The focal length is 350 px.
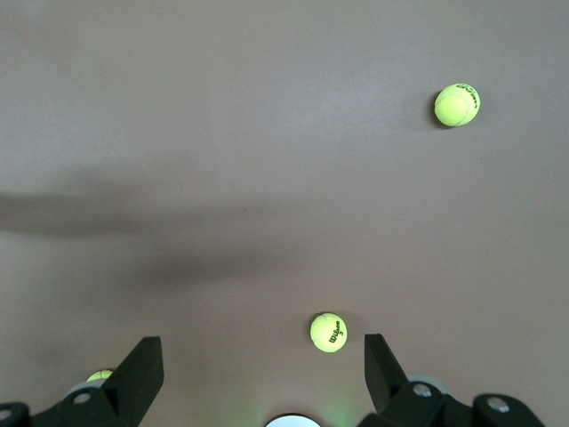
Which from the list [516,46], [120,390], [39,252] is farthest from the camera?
[39,252]

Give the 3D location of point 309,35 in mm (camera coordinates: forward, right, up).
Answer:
(574, 39, 301)

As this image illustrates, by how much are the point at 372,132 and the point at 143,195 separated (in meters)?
0.43

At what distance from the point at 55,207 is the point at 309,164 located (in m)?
0.48

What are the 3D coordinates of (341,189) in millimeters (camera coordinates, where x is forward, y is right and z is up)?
(624, 100, 45)

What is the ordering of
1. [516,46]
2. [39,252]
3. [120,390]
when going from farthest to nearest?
1. [39,252]
2. [516,46]
3. [120,390]

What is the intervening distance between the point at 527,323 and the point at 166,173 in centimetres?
74.8

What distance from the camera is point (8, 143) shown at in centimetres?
62.1

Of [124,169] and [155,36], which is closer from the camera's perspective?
[155,36]

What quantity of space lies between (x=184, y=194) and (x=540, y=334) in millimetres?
741

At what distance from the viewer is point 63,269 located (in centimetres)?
66.6

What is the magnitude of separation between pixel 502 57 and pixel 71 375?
102.1 centimetres

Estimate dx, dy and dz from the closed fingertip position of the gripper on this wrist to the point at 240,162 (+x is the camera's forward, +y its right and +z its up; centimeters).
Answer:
(45.5, -7.2, 15.4)

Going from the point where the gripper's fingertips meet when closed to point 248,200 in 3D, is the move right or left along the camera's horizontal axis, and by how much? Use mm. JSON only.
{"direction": "left", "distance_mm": 59}

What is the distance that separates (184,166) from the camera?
623mm

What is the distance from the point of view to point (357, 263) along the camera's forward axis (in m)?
0.65

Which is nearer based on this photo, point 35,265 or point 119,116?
point 119,116

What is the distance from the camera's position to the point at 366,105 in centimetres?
59.4

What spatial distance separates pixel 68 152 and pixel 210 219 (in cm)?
28.3

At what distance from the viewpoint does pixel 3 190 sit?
63.8 centimetres

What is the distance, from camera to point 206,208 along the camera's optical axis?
637 mm

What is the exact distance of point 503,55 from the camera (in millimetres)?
572

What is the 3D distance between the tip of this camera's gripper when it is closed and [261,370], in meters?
0.60

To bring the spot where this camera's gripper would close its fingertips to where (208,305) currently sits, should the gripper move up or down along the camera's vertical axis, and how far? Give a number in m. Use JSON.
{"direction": "down", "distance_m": 0.118}

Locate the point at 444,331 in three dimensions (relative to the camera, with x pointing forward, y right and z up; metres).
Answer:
(0.673, 0.312, -0.229)

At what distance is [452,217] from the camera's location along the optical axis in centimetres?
62.9

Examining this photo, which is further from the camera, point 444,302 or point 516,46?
point 444,302
